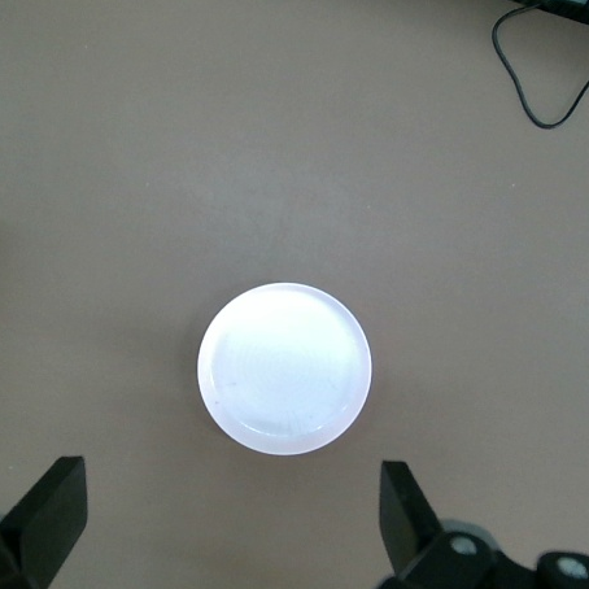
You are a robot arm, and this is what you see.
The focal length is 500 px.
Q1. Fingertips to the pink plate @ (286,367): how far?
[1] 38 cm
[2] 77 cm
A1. [1] 38 cm

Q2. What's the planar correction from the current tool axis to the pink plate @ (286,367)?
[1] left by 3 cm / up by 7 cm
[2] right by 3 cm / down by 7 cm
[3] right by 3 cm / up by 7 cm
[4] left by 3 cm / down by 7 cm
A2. [2] right by 3 cm / down by 7 cm

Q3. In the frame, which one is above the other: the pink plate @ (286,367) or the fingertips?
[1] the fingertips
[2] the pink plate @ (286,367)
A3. [2] the pink plate @ (286,367)

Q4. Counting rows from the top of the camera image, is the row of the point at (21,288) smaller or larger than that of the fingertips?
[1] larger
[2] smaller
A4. [2] smaller

